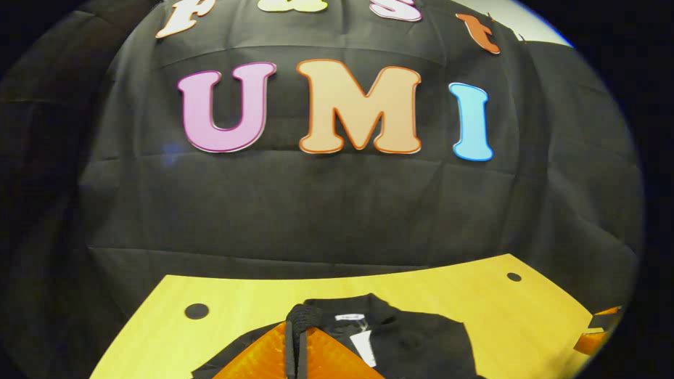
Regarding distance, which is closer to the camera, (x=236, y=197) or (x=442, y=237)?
(x=236, y=197)

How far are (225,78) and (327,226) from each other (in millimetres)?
573

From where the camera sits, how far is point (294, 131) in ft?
1.876

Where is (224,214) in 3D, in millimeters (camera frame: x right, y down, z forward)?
(-315, 75, 588)

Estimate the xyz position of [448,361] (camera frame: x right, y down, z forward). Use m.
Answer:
(0.191, 0.280, 0.224)

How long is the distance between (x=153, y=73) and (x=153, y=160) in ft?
1.187

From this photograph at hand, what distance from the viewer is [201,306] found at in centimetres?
33.6

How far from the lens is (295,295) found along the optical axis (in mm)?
427

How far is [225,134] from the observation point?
0.560m

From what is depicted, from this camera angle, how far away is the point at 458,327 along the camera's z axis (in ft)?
1.005

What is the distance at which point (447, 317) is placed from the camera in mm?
357

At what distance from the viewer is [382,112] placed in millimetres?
574

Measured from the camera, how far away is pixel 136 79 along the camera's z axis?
0.476 metres

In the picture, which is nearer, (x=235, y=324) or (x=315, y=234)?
(x=235, y=324)

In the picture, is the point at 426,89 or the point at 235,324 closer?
the point at 235,324

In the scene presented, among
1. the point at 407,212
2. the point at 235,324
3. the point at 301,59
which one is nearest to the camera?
the point at 235,324

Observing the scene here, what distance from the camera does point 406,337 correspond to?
291 millimetres

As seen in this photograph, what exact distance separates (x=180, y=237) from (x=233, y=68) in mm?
597

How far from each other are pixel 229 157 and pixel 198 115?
0.181 metres

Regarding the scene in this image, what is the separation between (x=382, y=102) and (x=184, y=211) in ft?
2.156

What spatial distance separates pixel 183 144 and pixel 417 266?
0.856m

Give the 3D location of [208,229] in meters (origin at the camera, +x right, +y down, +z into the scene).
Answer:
(-0.372, 0.125, 0.584)

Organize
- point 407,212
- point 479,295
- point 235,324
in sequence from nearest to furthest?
point 235,324
point 479,295
point 407,212
